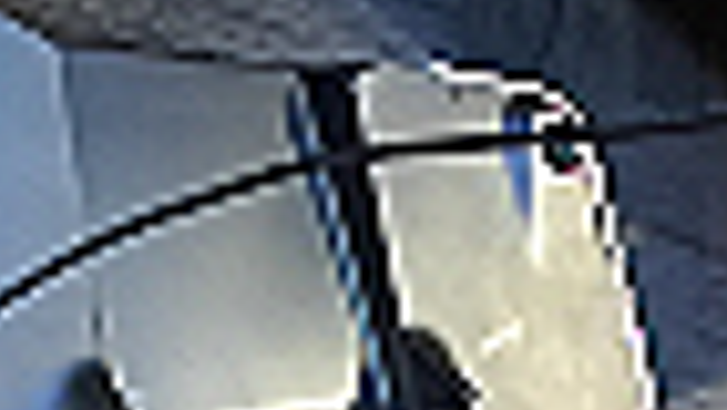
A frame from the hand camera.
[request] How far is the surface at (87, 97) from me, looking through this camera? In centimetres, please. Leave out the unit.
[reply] 56.0
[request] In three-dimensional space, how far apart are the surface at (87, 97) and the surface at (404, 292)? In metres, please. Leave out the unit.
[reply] 0.225
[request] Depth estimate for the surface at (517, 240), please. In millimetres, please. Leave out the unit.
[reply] 675
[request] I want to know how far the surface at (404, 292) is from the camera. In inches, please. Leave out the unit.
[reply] 23.1
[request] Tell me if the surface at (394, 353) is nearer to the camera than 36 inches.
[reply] Yes.
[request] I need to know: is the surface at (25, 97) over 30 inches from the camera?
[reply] No.
